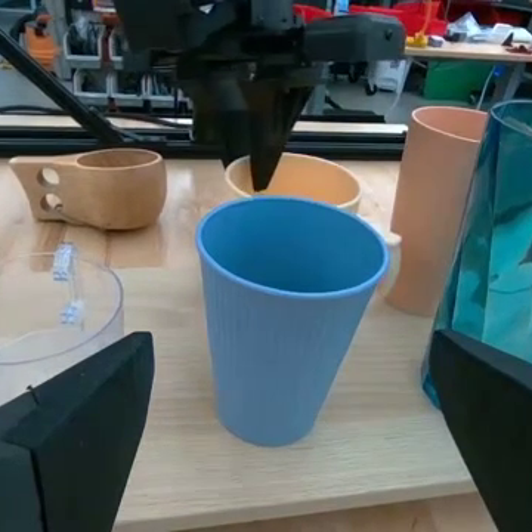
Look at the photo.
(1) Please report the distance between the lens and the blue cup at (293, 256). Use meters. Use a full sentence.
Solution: Seen from the camera, the blue cup at (293, 256) lies at a depth of 0.248 meters.
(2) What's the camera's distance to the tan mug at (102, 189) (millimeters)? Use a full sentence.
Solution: The tan mug at (102, 189) has a depth from the camera of 457 millimeters.
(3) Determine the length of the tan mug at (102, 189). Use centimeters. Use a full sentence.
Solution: At its longest, the tan mug at (102, 189) measures roughly 14.4 centimeters.
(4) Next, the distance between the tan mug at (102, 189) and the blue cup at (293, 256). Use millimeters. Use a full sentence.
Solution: The real-world distance between the tan mug at (102, 189) and the blue cup at (293, 256) is approximately 273 millimeters.
